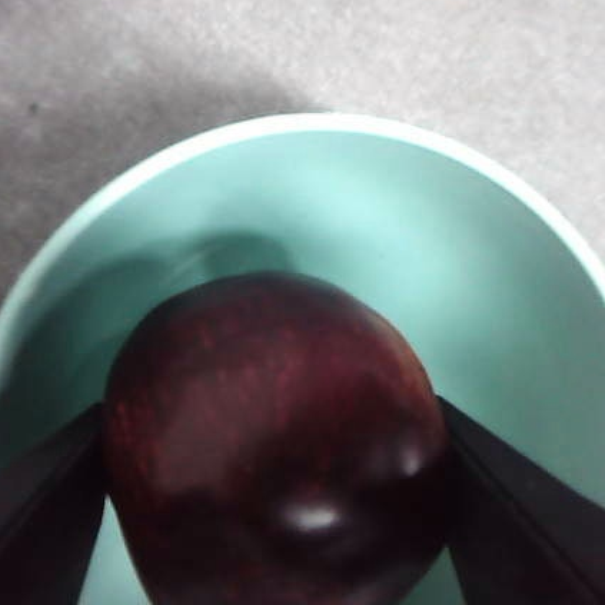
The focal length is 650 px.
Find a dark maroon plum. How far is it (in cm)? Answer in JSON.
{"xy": [276, 439], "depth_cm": 9.3}
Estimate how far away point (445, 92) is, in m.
0.179
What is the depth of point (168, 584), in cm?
9.5
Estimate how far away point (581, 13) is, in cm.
18.7
